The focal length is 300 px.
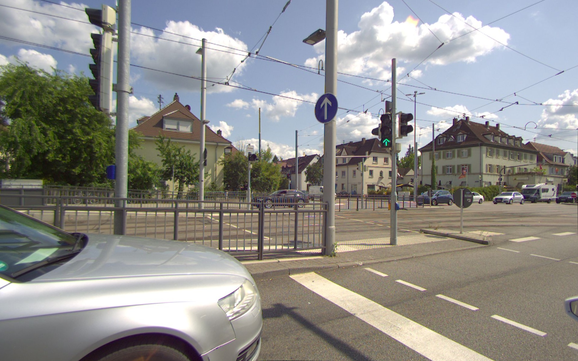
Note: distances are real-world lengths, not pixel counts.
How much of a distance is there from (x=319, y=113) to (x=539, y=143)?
9722 cm

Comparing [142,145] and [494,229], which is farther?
[142,145]

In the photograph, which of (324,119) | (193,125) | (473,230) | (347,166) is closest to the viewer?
(324,119)

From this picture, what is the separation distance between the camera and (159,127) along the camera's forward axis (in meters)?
30.4

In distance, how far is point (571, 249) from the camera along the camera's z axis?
737 cm

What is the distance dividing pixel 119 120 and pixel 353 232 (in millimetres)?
6567

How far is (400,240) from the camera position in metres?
7.54

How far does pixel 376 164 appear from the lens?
6734 centimetres

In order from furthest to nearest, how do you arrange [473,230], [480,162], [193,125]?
1. [480,162]
2. [193,125]
3. [473,230]

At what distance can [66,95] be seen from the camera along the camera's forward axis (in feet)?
70.8

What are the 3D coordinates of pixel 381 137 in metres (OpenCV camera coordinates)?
(2.20, -1.07, 7.25)

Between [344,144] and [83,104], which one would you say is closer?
[83,104]

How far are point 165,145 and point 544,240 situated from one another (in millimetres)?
26293

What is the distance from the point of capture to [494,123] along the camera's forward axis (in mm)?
68740

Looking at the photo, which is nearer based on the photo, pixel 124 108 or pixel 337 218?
pixel 124 108

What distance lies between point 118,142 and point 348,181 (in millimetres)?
66886

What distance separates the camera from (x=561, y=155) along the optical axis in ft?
245

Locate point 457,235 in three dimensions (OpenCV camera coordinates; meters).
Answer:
(4.72, 1.44, 8.39)

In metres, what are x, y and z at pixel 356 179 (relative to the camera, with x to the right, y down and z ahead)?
(14.73, -0.63, 66.72)

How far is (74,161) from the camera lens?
867 inches

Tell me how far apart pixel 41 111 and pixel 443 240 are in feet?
87.2

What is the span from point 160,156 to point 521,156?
7119 cm

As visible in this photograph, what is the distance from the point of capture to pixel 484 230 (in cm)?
969
